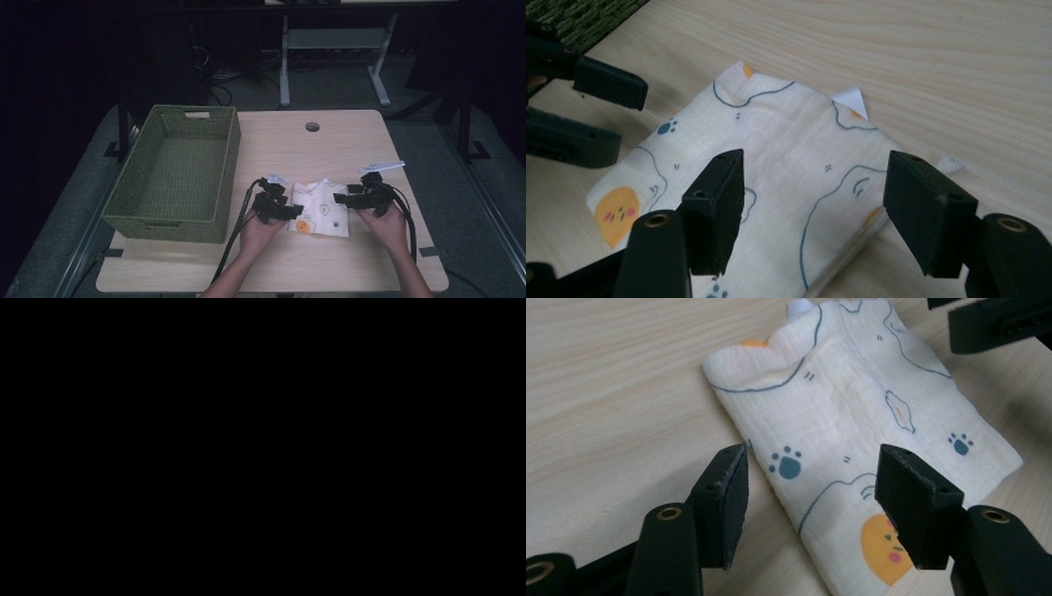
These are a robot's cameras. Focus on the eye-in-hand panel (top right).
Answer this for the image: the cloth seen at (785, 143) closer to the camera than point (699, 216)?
No.
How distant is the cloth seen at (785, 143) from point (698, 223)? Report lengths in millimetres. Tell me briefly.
Just about 92 mm.
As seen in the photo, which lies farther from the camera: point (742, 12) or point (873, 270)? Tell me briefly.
Probably point (742, 12).
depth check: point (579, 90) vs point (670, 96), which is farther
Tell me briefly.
Point (670, 96), I'd say.
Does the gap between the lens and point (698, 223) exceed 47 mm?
Yes.
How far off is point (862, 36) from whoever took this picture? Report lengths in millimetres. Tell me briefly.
199 mm from the camera.
